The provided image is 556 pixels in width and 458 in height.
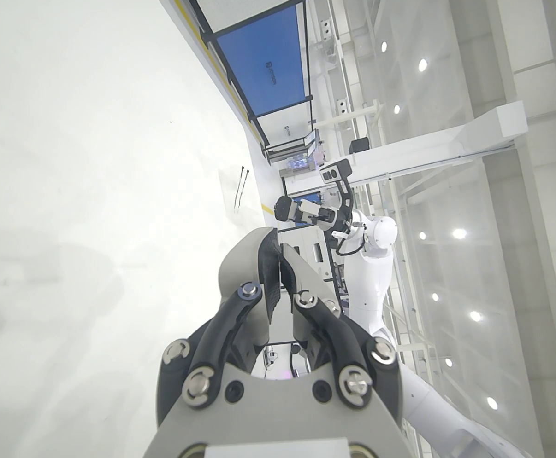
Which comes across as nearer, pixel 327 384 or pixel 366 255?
pixel 327 384

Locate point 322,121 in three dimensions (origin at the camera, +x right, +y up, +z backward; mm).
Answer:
(799, 1940, -3783)

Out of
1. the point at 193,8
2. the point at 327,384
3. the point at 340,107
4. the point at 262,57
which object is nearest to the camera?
the point at 327,384

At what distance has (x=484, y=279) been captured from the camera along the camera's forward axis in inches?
115.16

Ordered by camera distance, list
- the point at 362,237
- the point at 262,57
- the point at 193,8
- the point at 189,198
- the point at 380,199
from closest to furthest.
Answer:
the point at 189,198 < the point at 362,237 < the point at 193,8 < the point at 262,57 < the point at 380,199

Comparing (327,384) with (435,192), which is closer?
(327,384)

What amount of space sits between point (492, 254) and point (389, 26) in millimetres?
3936

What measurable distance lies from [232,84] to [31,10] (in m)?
2.286

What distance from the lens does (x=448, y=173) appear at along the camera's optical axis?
3.200 meters

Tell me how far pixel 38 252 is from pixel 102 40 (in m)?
0.216

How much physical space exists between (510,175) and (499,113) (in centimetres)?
80.9

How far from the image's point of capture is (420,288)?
13.343 ft

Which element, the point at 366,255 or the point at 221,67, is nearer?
the point at 366,255

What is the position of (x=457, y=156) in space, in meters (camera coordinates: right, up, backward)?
(2.251, 0.907, -2.656)

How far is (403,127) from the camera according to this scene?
11.969 feet

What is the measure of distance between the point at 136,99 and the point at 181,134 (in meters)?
0.083

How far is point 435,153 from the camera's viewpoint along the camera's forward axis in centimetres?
272.0

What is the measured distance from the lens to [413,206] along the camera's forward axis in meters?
3.935

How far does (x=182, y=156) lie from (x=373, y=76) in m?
5.040

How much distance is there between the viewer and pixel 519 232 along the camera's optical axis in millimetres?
2500

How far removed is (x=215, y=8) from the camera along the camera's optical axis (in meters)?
1.457

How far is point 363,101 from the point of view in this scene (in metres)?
4.081

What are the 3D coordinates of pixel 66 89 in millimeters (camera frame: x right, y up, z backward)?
(-168, 110, -164)
